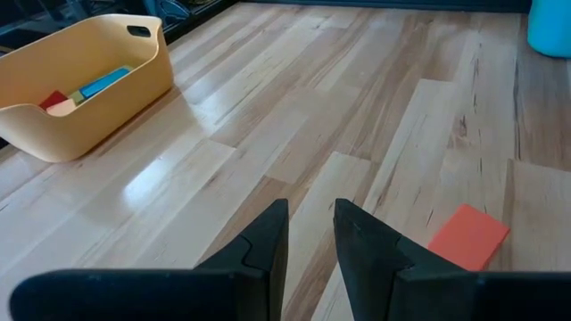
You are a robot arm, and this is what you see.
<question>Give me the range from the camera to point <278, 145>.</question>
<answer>Maybe 276 mm.</answer>
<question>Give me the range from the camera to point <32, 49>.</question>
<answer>Maybe 319 mm.</answer>
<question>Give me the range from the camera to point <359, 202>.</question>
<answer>Maybe 218 mm.</answer>
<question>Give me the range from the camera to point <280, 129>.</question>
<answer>Maybe 293 mm.</answer>
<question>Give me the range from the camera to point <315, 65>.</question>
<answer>Maybe 375 mm.</answer>
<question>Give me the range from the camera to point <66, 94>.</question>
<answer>Maybe 351 mm.</answer>
